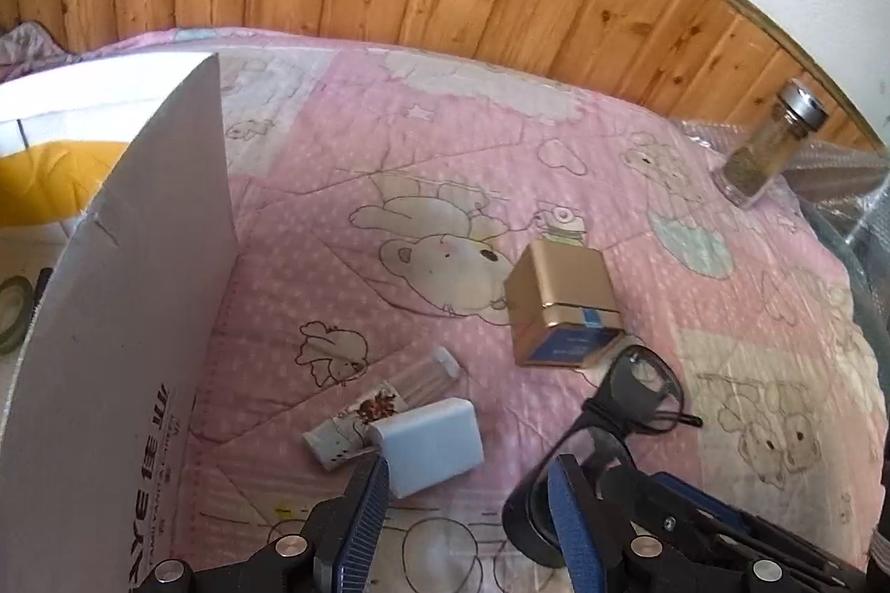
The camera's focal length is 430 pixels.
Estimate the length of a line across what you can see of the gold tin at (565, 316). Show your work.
Real size: about 7.2 cm
Opposite edges: (554, 240), (573, 369)
Size in the image = sqrt((573 - 554)^2 + (369 - 240)^2) = 130 px
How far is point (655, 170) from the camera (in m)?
0.390
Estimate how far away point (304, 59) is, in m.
0.320
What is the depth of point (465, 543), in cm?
17.6
